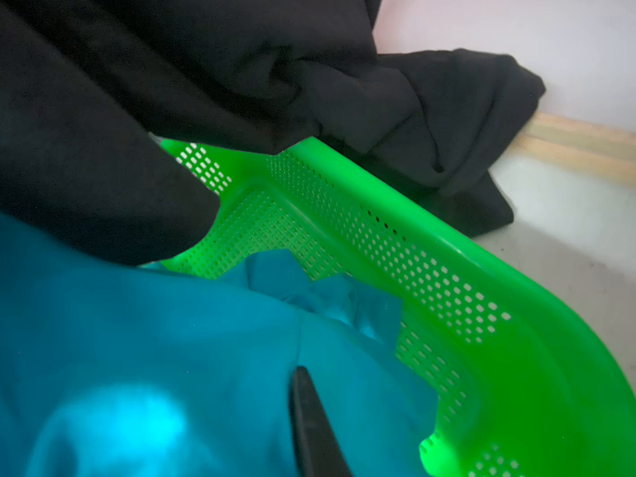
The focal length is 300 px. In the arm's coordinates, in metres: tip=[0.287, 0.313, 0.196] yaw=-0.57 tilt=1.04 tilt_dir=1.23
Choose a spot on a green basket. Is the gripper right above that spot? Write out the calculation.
Green basket: pixel (537, 406)
Spot straight below the gripper: (360, 395)
Error right in the image ~ 0.104 m
Error up in the image ~ -0.005 m
Image right, in the arm's axes = (cos(yaw), sin(yaw)) = (cos(-0.57), sin(-0.57)) = (0.842, -0.540)
Image up, in the arm's axes = (-sin(yaw), cos(yaw)) = (0.540, 0.842)
Move = error right * image right + error up * image up = 0.104 * (0.842, -0.540) + (-0.005) * (0.540, 0.842) = (0.085, -0.060) m
Target = tip + move = (0.287, 0.313) + (0.085, -0.060) = (0.372, 0.253) m
Length of the move = sqrt(0.085**2 + (-0.060)**2) = 0.104 m
Lined up (within 0.02 m)? 0.104 >= 0.02, so no
